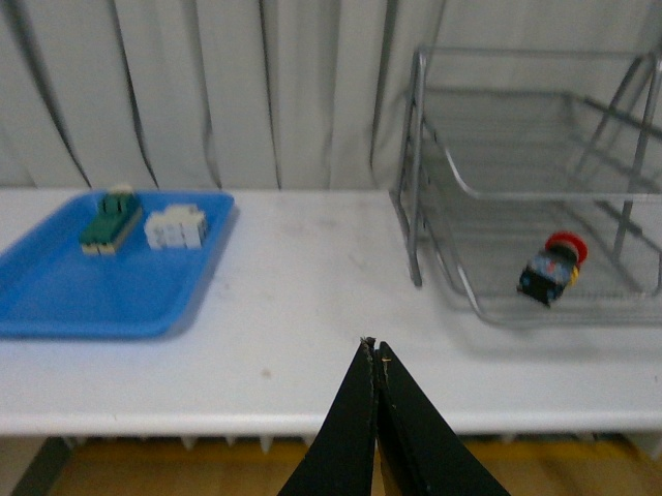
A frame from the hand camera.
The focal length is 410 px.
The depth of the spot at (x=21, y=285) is 531 mm.
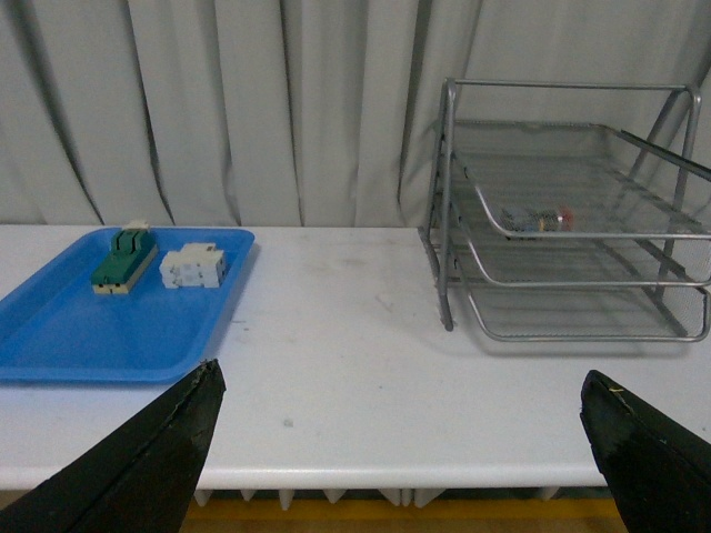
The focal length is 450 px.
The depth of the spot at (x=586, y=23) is 589 mm.
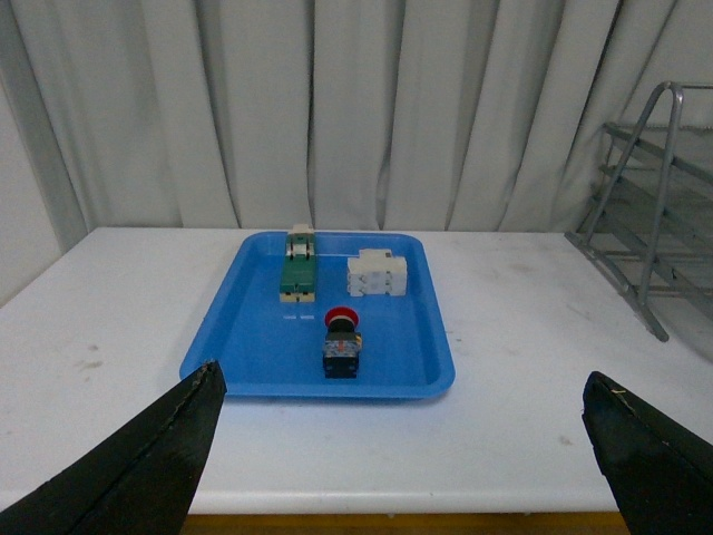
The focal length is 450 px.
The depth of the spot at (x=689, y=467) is 71 mm.
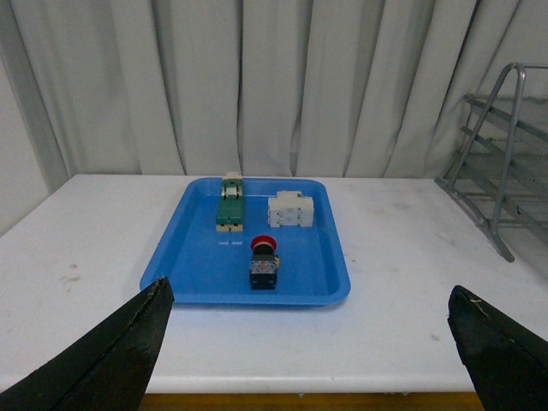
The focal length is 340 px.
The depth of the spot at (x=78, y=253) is 533 mm.
